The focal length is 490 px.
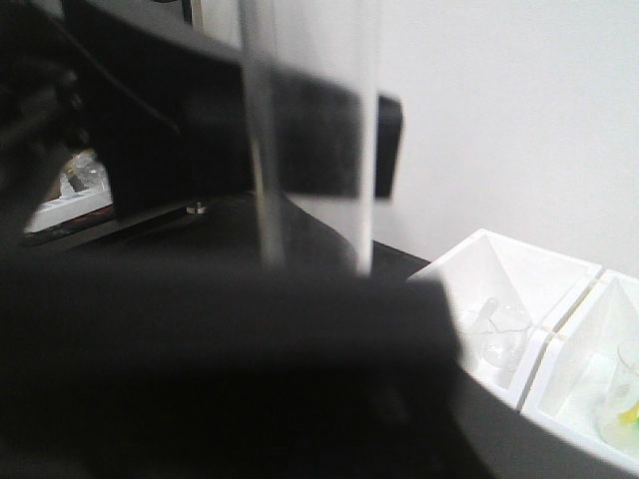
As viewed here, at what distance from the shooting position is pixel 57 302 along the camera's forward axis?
44 millimetres

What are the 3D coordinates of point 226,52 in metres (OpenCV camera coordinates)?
(-0.020, -0.037, 0.106)

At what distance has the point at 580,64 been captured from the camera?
1.940ft

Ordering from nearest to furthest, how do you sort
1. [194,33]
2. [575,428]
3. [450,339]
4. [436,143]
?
1. [450,339]
2. [194,33]
3. [575,428]
4. [436,143]

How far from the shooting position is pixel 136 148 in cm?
12.5

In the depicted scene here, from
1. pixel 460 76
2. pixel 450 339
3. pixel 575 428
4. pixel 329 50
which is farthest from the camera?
pixel 460 76

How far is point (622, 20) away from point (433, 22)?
0.24 m

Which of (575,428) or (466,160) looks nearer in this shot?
(575,428)

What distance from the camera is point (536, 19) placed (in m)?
0.61

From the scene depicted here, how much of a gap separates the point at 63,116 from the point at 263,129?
0.218 ft

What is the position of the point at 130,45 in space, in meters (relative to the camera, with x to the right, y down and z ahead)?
(-0.041, -0.039, 0.107)

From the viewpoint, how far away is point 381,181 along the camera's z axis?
0.428ft

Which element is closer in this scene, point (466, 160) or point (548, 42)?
point (548, 42)

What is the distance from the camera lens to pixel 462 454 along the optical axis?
0.06m

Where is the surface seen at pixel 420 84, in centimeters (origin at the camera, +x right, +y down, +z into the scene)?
(14.8, -21.3, 74.1)

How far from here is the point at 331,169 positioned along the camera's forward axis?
0.09 meters

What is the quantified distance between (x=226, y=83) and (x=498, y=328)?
63.5 centimetres

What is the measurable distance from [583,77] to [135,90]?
0.61m

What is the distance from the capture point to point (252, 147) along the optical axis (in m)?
0.11

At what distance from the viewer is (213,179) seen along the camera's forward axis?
0.11 meters

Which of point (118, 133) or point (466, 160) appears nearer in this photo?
point (118, 133)

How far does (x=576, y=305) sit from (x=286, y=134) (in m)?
0.58
